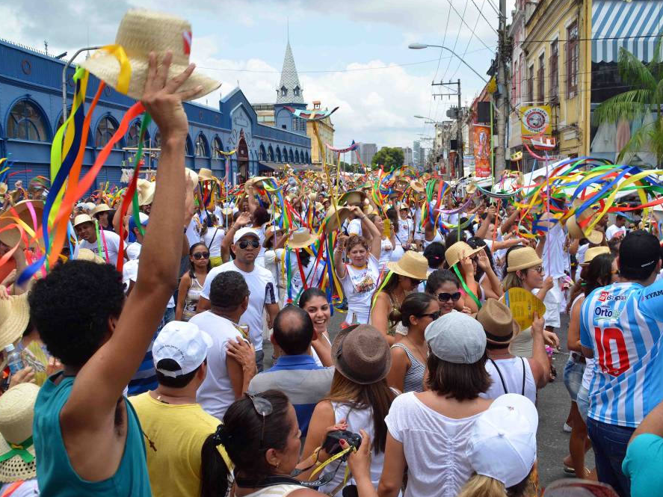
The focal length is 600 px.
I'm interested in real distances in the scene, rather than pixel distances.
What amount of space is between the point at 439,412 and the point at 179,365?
1.13 meters

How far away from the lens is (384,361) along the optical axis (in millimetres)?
2745

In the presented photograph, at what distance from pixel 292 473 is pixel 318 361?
1.59 meters

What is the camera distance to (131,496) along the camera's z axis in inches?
63.6

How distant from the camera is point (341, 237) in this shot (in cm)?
676

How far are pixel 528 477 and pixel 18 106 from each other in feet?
82.2

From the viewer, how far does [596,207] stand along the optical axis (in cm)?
946

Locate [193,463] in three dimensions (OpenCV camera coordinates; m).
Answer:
(-0.56, 0.87, 2.44)

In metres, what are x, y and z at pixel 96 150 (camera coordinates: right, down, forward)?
(-10.06, -4.20, 25.87)

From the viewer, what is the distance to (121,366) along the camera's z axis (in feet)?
4.79

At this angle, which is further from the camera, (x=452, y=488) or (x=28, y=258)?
(x=28, y=258)

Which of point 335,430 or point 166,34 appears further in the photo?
point 335,430

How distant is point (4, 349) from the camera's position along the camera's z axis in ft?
9.92

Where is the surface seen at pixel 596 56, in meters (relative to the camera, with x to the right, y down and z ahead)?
(9.35, -6.78, 20.99)

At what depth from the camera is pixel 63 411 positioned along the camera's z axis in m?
1.49

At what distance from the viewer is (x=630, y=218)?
9787mm

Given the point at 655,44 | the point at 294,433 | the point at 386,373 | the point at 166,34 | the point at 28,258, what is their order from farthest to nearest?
the point at 655,44
the point at 28,258
the point at 386,373
the point at 294,433
the point at 166,34

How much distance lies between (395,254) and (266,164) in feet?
157

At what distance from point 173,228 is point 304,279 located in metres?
5.40

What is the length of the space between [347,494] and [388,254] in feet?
20.2

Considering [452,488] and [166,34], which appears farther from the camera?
[452,488]

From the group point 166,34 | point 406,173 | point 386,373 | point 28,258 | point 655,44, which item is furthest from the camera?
point 406,173

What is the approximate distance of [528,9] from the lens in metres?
30.6
